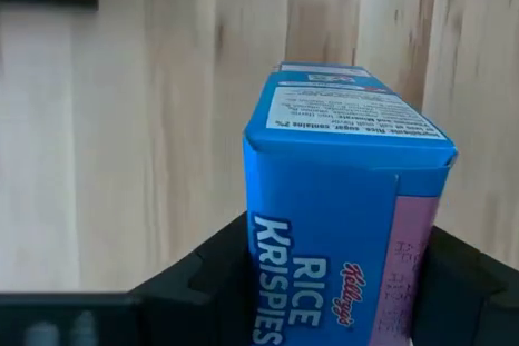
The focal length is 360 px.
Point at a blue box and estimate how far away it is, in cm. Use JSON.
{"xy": [340, 215], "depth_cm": 6.7}
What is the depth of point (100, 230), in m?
0.236
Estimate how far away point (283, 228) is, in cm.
6.8
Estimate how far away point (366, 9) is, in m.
0.208
